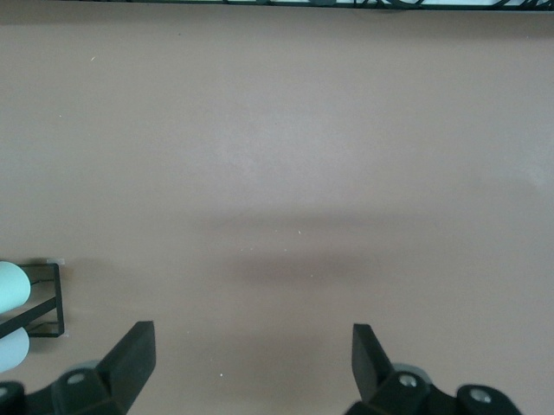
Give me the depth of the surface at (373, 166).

56.7 centimeters

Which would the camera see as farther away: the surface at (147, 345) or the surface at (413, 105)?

the surface at (413, 105)

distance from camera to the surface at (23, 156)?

56.9 centimeters

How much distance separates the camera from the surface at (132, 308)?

59.6 centimeters

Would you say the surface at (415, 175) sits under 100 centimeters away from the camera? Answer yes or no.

yes

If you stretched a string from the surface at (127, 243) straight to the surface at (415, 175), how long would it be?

51.2 centimeters

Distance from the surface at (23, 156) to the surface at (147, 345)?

59.0 centimeters

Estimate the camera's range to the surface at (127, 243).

58.4 centimeters

